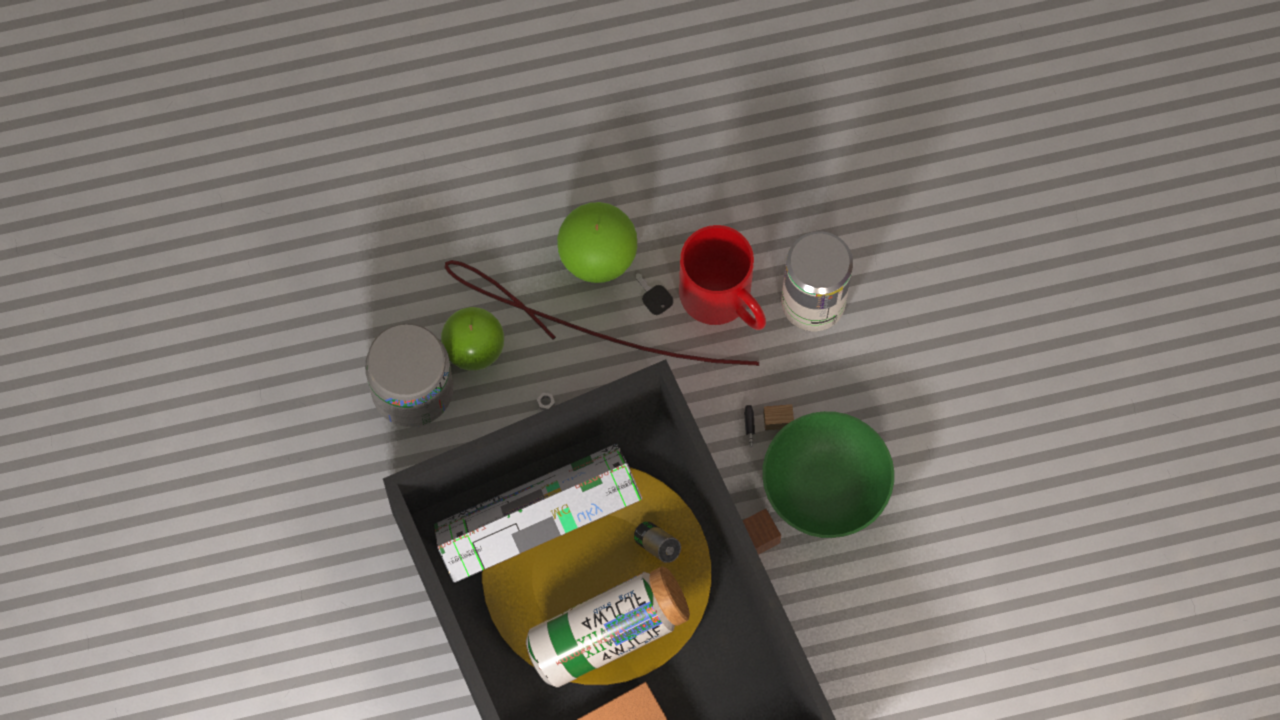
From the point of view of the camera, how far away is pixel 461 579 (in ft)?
10.000

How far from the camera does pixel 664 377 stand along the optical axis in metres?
2.992

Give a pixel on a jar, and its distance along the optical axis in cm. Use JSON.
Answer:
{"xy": [607, 626], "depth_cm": 292.9}

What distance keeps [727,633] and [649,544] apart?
0.389 feet

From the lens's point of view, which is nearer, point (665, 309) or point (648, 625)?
point (648, 625)

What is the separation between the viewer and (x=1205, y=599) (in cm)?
304.6

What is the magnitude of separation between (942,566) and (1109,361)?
0.915 ft

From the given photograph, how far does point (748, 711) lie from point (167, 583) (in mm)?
591

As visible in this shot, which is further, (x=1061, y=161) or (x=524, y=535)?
(x=1061, y=161)

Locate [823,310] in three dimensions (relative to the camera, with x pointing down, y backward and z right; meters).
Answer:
(-0.050, -3.071, 0.184)

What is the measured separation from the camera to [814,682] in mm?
2896

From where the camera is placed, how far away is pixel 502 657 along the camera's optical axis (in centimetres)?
302.3

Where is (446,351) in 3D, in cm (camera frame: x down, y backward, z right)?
(-0.8, -304.7, -19.2)

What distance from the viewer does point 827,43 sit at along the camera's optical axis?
3237 mm

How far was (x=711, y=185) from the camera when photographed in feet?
10.452

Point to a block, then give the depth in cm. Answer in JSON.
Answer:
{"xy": [777, 416], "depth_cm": 308.4}

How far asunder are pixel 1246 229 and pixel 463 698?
941mm

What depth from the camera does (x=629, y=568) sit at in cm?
304.8
